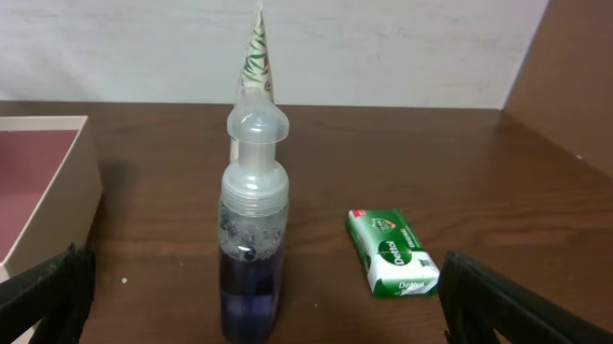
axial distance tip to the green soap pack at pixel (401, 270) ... 14.4 cm.
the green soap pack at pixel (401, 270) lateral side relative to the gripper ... Right.
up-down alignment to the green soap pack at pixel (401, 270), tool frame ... 13.5 cm down.
